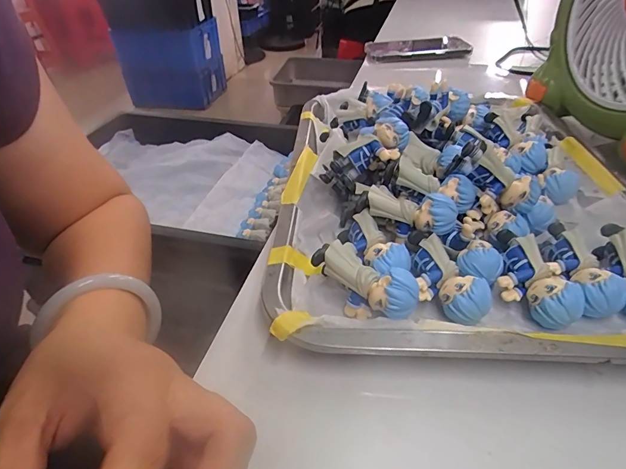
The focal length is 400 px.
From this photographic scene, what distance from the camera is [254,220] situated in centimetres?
68.3

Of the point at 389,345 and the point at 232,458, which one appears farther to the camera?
the point at 389,345

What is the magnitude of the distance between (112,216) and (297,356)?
195 mm

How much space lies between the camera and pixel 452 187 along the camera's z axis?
0.871ft

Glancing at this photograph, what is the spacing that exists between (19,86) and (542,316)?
309 millimetres

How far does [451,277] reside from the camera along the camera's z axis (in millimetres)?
223

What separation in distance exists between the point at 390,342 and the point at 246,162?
0.69 meters

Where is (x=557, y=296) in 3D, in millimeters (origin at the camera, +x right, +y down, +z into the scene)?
(129, 33, 209)

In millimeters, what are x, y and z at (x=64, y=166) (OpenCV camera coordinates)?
(-171, -47, 272)

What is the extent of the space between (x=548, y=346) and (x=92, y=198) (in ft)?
1.05

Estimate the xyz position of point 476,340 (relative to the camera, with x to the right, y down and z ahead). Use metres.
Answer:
(0.080, 0.052, 0.193)

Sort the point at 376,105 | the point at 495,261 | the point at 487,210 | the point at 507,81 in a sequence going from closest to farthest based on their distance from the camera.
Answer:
the point at 495,261, the point at 487,210, the point at 376,105, the point at 507,81

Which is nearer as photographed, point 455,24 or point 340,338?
point 340,338

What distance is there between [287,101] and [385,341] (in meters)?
1.52

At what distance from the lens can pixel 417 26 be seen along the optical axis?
1.19m

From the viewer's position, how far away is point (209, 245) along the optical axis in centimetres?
60.4

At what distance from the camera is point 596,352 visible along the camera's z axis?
18.8cm

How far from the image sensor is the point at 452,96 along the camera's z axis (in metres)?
0.33

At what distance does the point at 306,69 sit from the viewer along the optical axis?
185.3cm

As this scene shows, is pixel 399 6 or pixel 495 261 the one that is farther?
pixel 399 6

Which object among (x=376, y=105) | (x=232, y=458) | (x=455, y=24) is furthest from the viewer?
(x=455, y=24)

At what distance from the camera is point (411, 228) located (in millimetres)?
258

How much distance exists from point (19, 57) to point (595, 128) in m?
0.47
